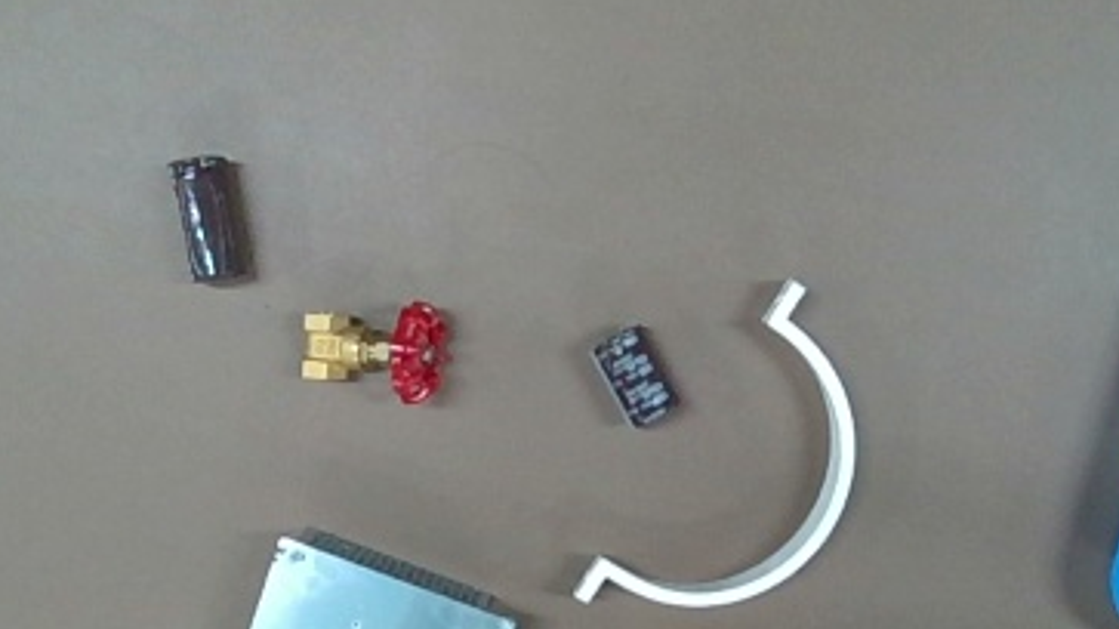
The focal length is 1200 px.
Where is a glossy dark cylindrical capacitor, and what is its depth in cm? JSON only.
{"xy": [208, 180], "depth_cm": 61.0}
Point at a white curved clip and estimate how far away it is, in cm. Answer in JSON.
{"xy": [719, 593], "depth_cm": 63.0}
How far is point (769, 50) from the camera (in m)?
0.605
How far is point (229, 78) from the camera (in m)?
0.617
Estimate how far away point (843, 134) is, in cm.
61.0
